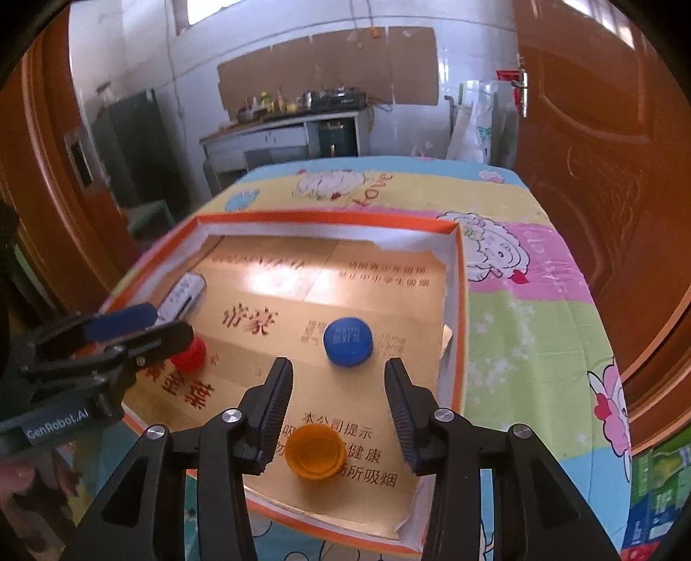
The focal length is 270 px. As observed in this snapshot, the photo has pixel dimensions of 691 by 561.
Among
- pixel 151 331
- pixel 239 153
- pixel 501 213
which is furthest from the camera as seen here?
pixel 239 153

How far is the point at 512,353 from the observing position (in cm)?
15.1

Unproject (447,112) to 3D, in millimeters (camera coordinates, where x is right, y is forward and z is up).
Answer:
(772, 1483, 1330)

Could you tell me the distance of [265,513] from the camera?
0.281 ft

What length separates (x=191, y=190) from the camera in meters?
2.485

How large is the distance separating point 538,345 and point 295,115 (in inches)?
69.47

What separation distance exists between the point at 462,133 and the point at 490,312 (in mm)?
1357

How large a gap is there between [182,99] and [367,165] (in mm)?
2688

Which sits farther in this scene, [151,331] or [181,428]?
[181,428]

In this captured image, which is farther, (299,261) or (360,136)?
(360,136)

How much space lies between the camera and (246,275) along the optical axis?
234 millimetres

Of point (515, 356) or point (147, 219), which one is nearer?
point (515, 356)

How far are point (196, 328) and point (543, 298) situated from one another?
0.292 metres

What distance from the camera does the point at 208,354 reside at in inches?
6.98

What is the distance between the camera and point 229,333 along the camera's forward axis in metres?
0.187

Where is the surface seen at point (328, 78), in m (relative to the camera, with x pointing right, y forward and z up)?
(-0.090, 1.516, 1.638)

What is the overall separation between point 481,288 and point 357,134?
61.88 inches

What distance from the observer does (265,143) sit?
1.528 metres

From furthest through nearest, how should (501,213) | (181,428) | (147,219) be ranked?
(147,219) > (501,213) > (181,428)

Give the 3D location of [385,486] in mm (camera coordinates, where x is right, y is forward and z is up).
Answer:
(22, 108, -96)

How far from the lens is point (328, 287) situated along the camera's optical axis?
0.209 meters

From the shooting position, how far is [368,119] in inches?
59.24

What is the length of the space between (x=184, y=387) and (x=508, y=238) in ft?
1.077
